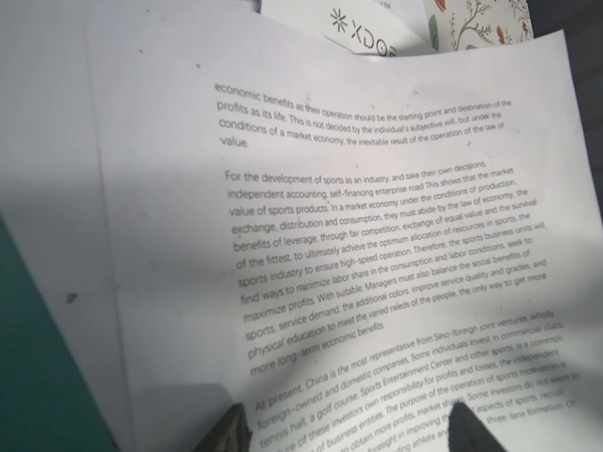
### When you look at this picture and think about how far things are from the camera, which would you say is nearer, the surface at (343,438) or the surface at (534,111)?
The surface at (343,438).

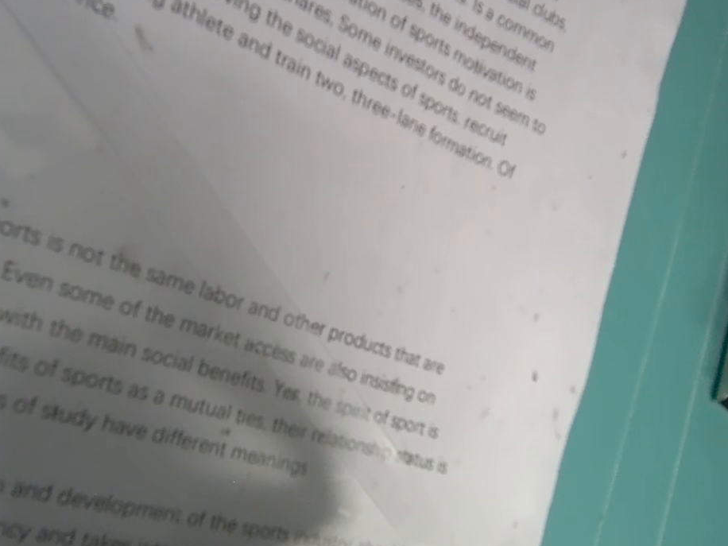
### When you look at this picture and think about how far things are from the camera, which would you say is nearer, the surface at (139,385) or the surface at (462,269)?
The surface at (139,385).

